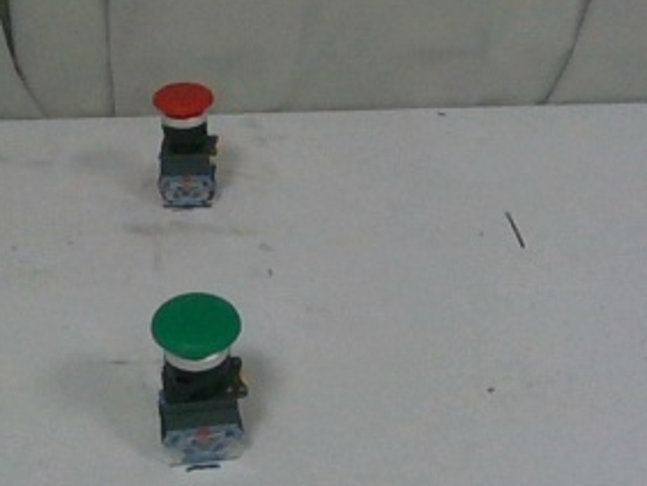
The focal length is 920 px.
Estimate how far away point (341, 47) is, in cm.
67.3
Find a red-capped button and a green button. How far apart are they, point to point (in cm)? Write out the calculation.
Red-capped button: pixel (185, 97), depth ≈ 57.5 cm
Green button: pixel (194, 325), depth ≈ 39.2 cm
Offset across the image ≈ 11.1 cm
Depth offset = 57.5 − 39.2 = 18.3 cm
Total distance = √(offset across the image² + depth offset²) = √(11.1² + 18.3²) = 21.4 cm
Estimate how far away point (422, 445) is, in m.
0.428
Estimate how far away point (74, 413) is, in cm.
45.2
